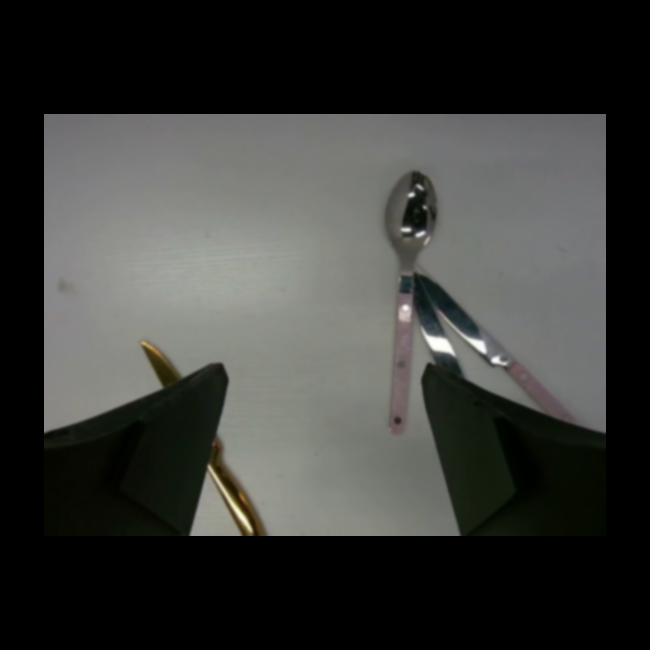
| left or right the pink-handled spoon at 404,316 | Right |
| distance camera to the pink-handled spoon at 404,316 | 28.7 centimeters |
